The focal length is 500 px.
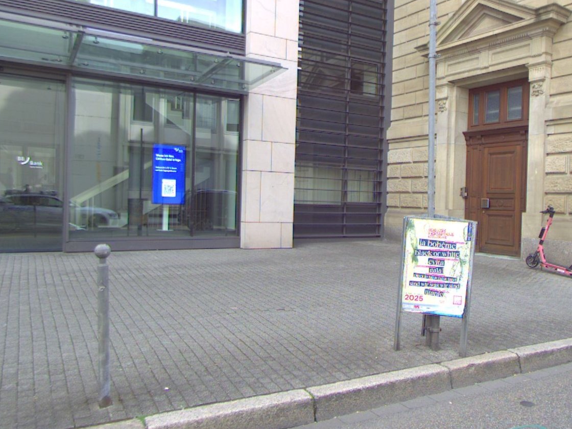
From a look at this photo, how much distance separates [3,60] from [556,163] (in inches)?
422

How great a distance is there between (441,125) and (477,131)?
875mm

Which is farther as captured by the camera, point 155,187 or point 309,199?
point 155,187

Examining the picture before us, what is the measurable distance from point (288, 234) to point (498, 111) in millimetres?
5669

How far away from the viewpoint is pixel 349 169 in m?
14.5

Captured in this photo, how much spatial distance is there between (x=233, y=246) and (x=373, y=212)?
4.84m

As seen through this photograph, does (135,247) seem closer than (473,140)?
Yes

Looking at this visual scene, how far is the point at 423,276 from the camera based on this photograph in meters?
4.70

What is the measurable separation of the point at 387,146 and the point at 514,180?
3.80 m

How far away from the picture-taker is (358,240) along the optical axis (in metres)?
12.9

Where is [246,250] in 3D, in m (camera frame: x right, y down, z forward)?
(-0.80, 0.72, 10.51)

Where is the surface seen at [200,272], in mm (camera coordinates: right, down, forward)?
(-1331, 868, 7980)

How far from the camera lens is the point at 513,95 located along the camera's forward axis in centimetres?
1133

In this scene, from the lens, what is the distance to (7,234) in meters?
9.69

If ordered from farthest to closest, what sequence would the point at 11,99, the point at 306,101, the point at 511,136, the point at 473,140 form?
1. the point at 11,99
2. the point at 306,101
3. the point at 473,140
4. the point at 511,136

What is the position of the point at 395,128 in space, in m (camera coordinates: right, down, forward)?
(3.02, -2.26, 13.65)

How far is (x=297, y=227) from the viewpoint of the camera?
13.2 meters

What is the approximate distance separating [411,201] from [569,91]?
469cm

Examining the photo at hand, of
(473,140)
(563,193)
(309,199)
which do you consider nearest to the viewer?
(563,193)

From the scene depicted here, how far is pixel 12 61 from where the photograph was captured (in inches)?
370

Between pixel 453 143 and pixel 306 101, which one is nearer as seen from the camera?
pixel 453 143

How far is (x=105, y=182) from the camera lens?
2946cm

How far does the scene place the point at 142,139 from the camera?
29.9 m
